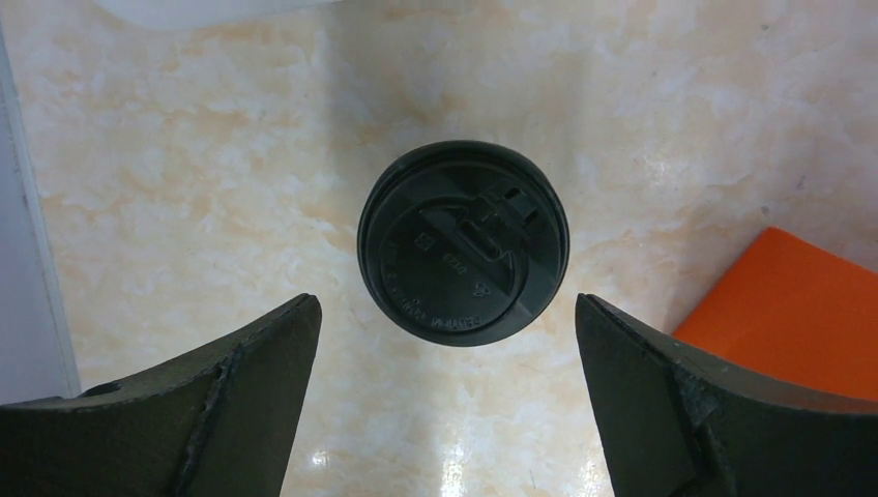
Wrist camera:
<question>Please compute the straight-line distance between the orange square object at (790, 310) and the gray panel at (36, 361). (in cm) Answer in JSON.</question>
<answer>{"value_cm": 51.7}</answer>
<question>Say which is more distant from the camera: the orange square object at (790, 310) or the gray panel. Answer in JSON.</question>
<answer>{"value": "gray panel"}</answer>
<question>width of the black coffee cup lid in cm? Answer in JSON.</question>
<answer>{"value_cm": 8.9}</answer>
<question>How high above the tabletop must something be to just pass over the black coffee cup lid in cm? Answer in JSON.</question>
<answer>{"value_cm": 11.9}</answer>
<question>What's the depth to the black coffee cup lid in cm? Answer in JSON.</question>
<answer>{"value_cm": 17.7}</answer>
